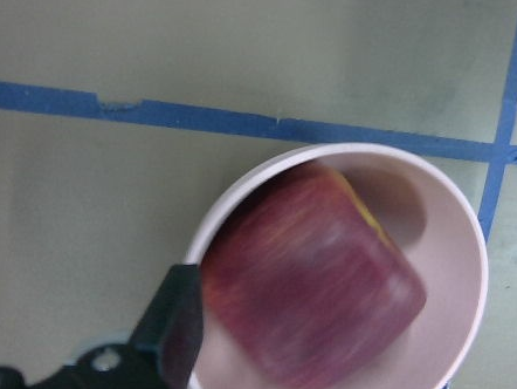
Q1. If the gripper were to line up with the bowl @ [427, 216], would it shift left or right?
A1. Right.

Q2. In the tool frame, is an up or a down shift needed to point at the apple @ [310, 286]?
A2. Down.

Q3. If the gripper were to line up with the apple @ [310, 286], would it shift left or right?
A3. Left.

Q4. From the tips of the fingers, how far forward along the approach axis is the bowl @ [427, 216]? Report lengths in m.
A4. 0.074 meters.

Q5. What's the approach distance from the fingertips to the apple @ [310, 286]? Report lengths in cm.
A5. 3.6 centimeters.

